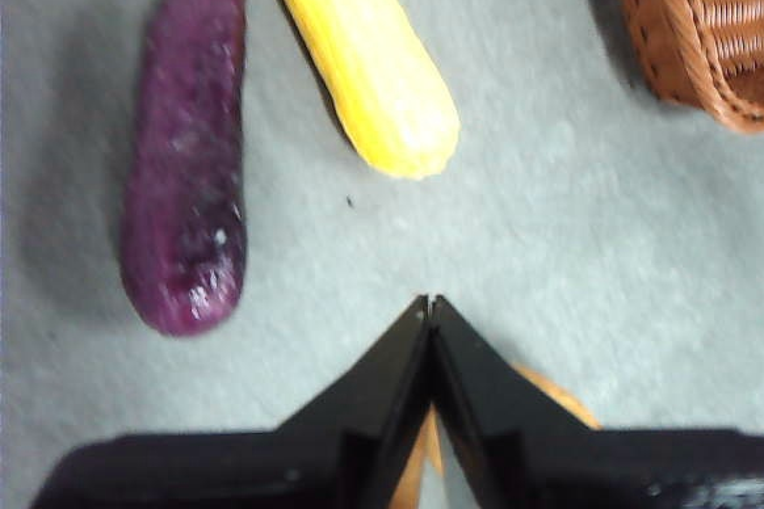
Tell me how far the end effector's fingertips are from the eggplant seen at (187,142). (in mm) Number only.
119
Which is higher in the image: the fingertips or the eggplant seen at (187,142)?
the eggplant seen at (187,142)
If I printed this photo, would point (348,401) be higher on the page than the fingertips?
no
